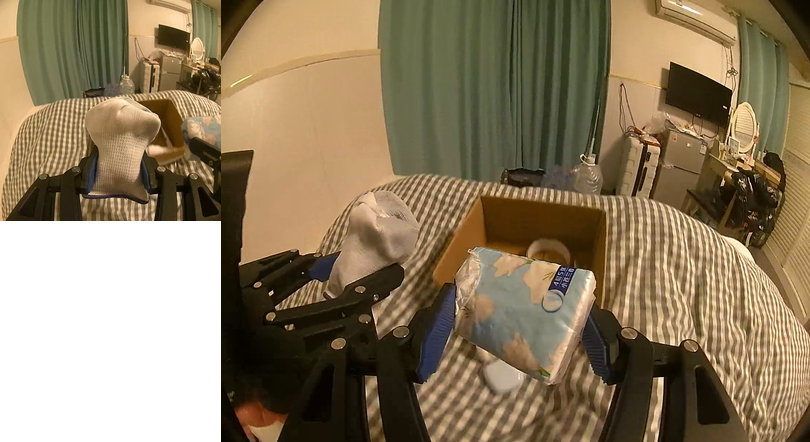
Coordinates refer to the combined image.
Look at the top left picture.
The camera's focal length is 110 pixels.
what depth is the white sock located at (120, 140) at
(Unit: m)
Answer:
0.086
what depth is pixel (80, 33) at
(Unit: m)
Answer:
1.693
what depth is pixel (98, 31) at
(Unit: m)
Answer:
1.743
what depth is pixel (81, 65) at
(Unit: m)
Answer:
1.979
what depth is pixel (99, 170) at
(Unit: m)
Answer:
0.082
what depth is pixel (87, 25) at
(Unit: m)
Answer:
1.666
